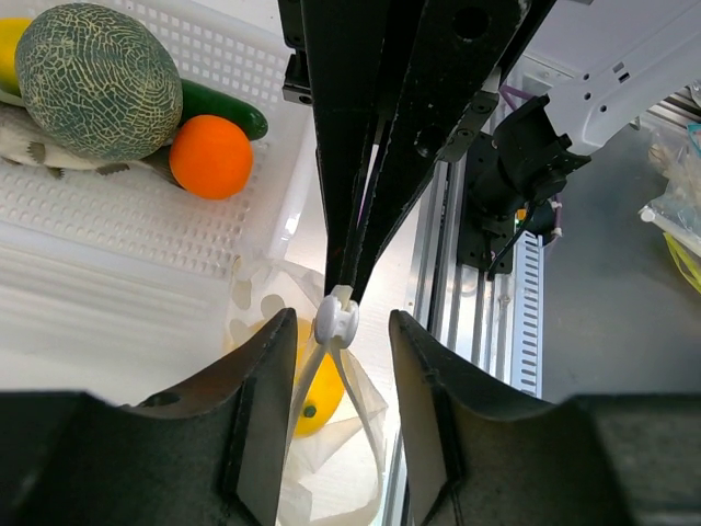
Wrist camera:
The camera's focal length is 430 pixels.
Would you need to add to the grey-green melon's x-coordinate to reach the centre's x?
Options: yes | no
=> yes
Which way should the gripper move sideways to back away from the grey-green melon, left or right, from the camera's view?
Options: left | right
=> right
